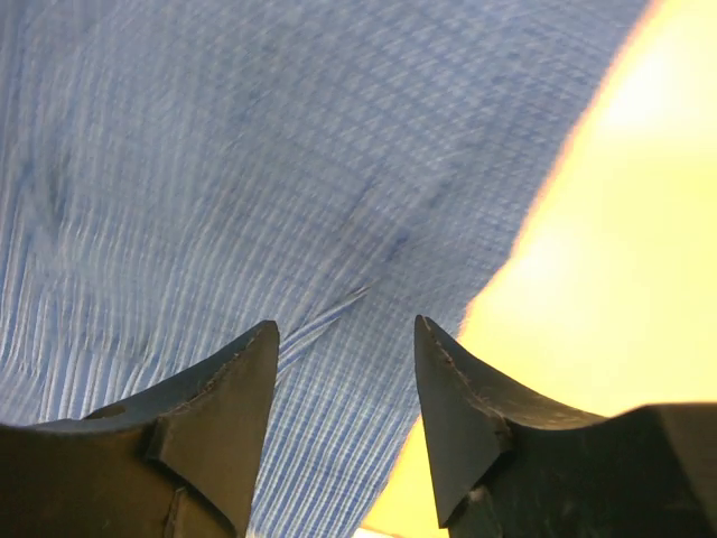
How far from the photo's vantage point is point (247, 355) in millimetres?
109

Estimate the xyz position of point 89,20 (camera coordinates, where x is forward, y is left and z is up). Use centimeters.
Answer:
(17.5, 10.9, 10.0)

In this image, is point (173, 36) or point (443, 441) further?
point (173, 36)

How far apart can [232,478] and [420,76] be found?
0.500 ft

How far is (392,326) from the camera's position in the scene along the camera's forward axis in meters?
0.221

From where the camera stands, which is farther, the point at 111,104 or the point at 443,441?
the point at 111,104

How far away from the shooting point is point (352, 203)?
0.196 metres

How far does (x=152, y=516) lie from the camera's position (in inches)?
2.49

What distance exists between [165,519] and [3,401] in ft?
0.915

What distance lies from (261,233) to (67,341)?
5.35 inches

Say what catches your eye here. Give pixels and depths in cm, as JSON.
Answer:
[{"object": "cloth", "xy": [280, 202], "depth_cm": 19.9}]

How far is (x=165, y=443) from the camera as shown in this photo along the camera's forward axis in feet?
0.203

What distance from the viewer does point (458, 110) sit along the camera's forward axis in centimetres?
17.6

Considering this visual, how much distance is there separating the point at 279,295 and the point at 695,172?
0.188 m

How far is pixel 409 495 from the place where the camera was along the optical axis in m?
0.270

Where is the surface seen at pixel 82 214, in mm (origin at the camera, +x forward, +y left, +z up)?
(211, 134, 28)

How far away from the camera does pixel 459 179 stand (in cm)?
18.8

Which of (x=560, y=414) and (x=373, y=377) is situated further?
(x=373, y=377)
